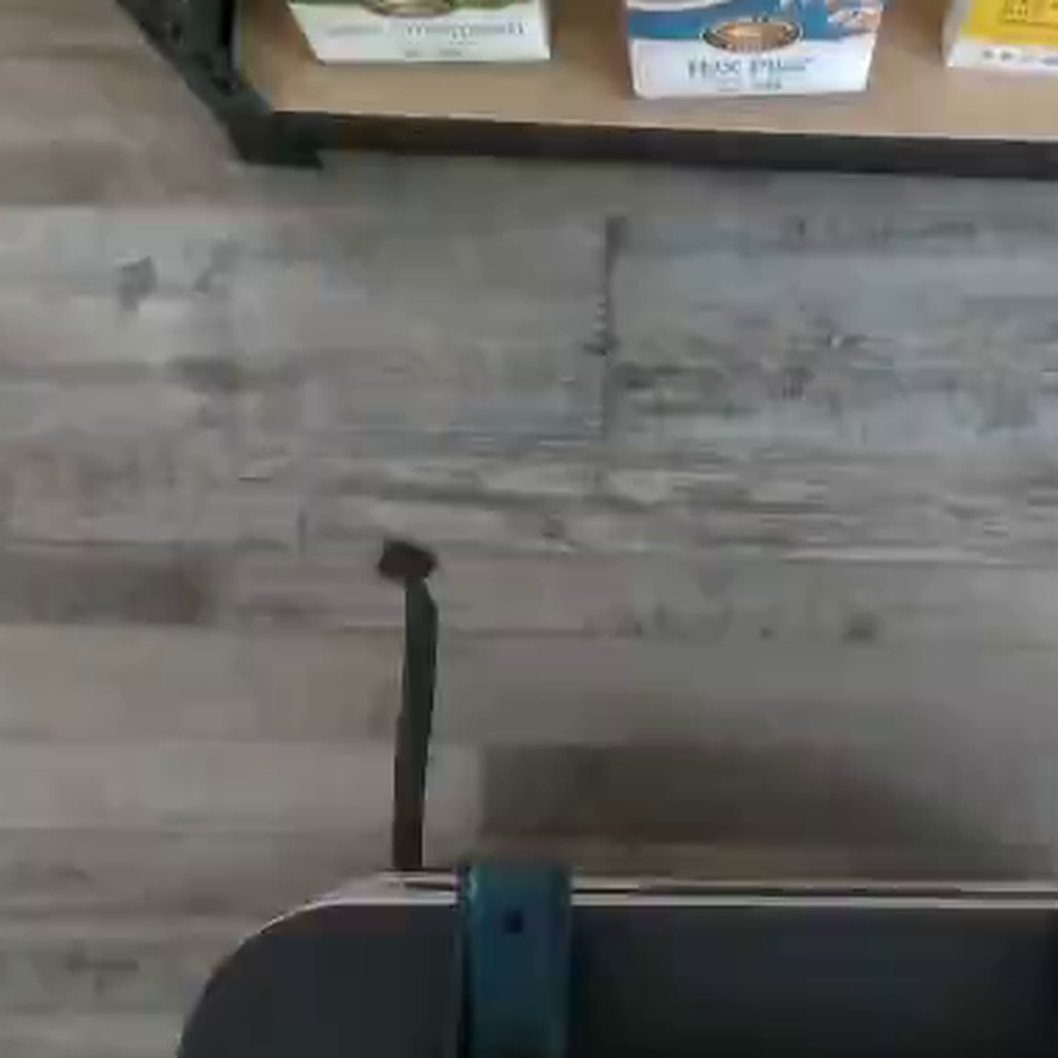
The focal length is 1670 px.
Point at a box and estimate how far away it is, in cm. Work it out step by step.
Pixel: (367, 9)
Opposite edges: (292, 9), (545, 9)
Size in the image = 545 − 292 = 253 px
Actual size ≈ 12.5 cm
Distance = focal length × actual size / size in the image = 1670 × 12.5 / 253 = 82.5 cm
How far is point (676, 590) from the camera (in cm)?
99.0
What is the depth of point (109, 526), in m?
1.000
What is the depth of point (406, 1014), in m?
0.663
